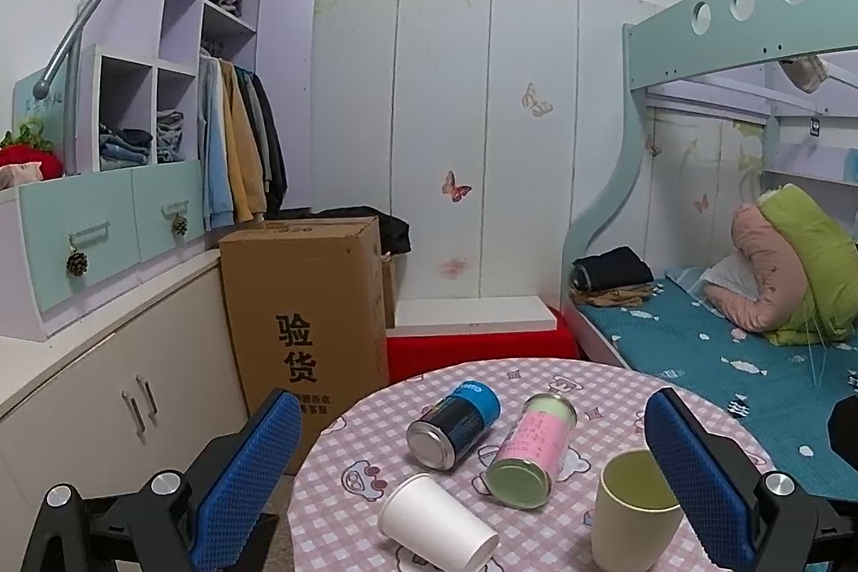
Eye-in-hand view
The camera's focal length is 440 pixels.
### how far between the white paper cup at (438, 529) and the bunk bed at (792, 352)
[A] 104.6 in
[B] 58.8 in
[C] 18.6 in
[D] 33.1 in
B

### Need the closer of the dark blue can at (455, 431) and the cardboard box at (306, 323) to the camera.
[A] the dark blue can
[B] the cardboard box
A

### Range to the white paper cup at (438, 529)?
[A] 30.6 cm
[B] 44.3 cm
A

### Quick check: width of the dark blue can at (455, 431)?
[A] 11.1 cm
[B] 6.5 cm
B

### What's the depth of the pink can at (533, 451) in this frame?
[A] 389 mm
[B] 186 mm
A

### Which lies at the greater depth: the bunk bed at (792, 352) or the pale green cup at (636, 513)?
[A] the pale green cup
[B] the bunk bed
B

